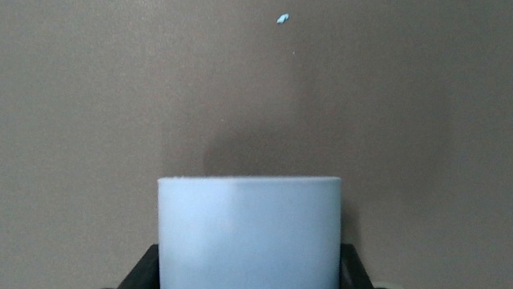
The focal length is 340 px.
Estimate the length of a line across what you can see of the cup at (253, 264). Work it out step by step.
True size ≈ 6.5 cm
Edges: (160, 264), (338, 264)
Size in pixels = 338 − 160 = 178 px
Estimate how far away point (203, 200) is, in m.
0.110
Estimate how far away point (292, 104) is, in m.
0.189
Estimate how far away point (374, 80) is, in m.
0.191
